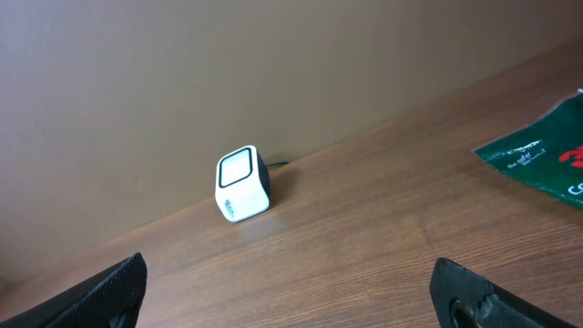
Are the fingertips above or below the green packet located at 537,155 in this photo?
below
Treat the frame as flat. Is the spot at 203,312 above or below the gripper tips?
below
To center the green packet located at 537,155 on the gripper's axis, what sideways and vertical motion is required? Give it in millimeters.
264 millimeters to the right and 51 millimeters down
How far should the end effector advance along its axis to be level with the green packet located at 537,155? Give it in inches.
8.6 inches
